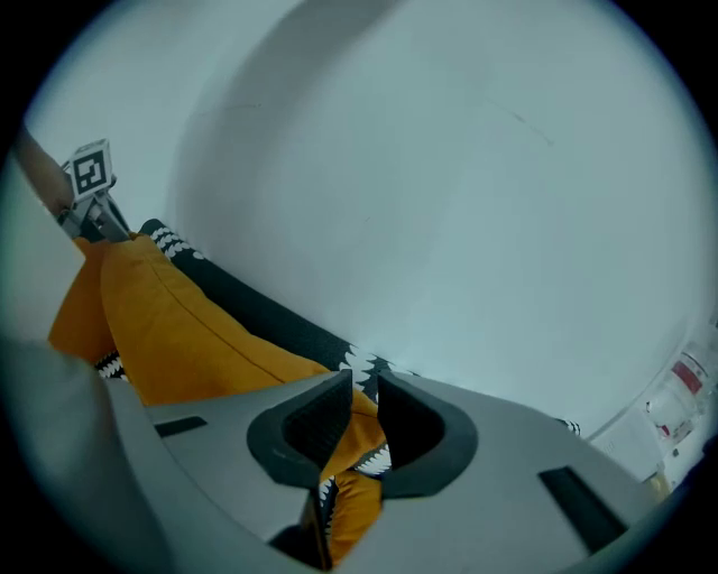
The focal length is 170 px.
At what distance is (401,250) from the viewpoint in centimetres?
19.1

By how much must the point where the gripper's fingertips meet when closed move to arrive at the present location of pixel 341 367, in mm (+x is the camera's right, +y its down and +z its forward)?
(-20, 59, 119)

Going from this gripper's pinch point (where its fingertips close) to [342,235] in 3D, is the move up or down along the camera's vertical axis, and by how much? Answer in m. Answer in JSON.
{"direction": "up", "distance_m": 0.116}

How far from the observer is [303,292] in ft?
0.795

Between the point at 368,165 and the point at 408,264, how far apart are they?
0.123m

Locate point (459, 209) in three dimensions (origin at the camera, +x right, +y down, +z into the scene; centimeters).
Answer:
(10.7, -8.5, 15.9)

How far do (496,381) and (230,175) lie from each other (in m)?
0.559

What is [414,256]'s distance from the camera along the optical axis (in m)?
0.190

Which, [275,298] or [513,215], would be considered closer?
[513,215]

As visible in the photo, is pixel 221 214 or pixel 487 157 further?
pixel 221 214

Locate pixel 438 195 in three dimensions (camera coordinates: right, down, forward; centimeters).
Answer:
(8.3, -9.9, 16.0)

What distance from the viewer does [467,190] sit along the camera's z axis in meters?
0.149

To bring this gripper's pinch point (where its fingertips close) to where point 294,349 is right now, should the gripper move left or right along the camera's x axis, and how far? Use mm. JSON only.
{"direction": "left", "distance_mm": 88}

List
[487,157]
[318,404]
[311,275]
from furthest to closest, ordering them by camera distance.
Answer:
1. [311,275]
2. [487,157]
3. [318,404]

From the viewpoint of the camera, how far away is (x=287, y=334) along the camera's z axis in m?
0.236

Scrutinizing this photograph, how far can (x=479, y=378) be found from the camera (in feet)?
0.738

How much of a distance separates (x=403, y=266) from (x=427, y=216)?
6.3 cm

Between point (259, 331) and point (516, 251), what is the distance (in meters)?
0.358

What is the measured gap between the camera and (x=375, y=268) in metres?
0.206

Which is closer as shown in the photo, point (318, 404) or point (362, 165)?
point (318, 404)

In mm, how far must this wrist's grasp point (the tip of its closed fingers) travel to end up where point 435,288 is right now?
143

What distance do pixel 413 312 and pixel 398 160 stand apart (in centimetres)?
18.1

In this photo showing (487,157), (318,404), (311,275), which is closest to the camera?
(318,404)

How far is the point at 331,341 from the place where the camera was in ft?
0.811

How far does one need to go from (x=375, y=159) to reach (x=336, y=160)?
0.153 feet

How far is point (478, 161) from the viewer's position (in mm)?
134

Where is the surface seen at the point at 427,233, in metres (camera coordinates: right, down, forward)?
(0.075, -0.060, 0.177)
